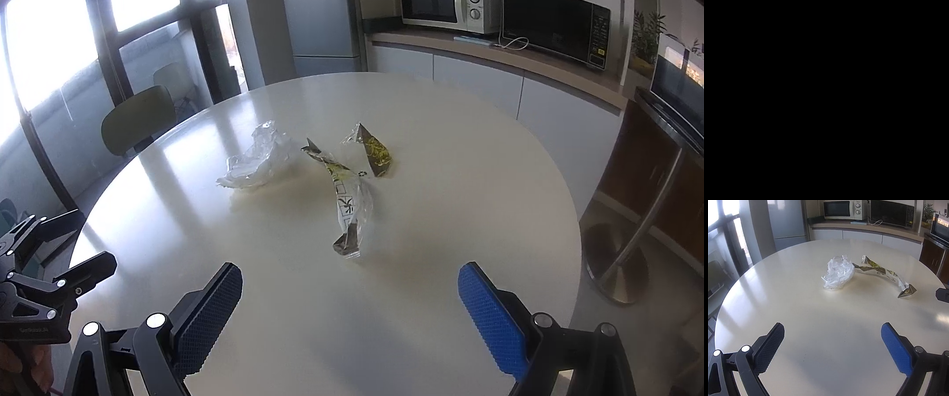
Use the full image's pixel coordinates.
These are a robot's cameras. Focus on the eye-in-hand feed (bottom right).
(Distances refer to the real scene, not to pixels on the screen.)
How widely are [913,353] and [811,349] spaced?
0.163 m

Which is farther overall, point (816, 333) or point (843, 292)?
point (843, 292)

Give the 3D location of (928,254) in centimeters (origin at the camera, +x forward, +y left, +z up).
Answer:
(110.4, -131.7, 55.1)

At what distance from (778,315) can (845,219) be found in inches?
51.47

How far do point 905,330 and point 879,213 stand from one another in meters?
1.151

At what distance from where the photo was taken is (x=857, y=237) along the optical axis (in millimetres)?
1023

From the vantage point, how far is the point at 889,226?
2.890 ft

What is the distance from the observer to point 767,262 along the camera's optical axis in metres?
0.489

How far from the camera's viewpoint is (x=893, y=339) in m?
0.084

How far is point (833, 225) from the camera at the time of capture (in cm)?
104.6

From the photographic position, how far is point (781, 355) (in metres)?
0.182

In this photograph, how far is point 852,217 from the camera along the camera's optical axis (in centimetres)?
102.6

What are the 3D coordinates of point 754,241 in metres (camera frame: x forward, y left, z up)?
(1.302, 1.036, 0.754)

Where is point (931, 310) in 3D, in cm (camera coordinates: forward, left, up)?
(21.3, -24.9, -3.5)

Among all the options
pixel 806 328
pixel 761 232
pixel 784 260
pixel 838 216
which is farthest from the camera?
pixel 761 232

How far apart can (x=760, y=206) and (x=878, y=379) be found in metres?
1.848

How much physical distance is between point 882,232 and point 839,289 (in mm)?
924

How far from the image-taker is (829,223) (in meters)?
1.075

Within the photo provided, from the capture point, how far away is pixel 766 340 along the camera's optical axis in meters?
0.081

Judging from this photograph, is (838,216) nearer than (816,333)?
No

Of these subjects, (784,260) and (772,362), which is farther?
(784,260)

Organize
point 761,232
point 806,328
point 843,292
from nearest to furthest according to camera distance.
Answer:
1. point 806,328
2. point 843,292
3. point 761,232

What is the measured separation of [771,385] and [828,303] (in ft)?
0.669
